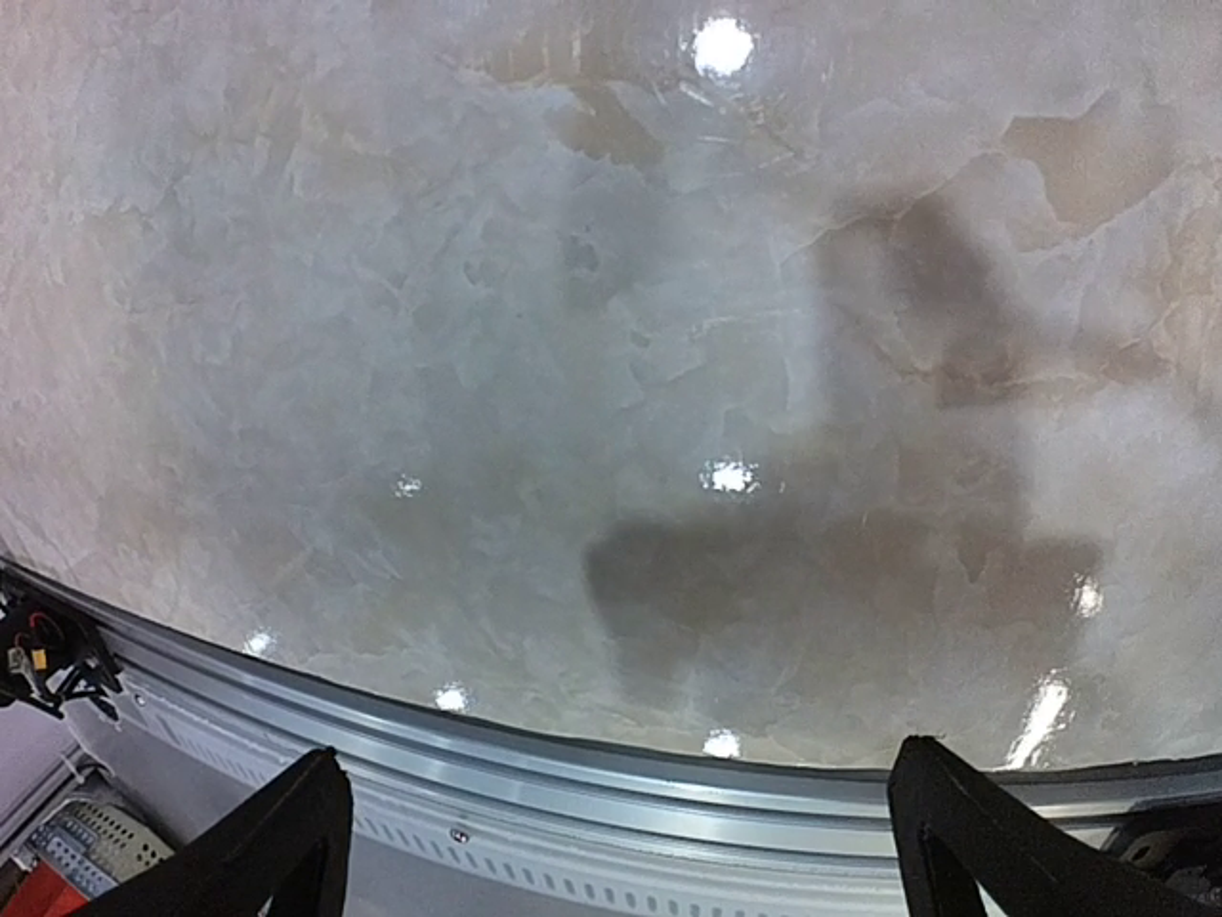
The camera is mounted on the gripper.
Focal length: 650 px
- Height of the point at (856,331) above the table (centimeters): 0
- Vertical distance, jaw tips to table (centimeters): 9
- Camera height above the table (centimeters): 15
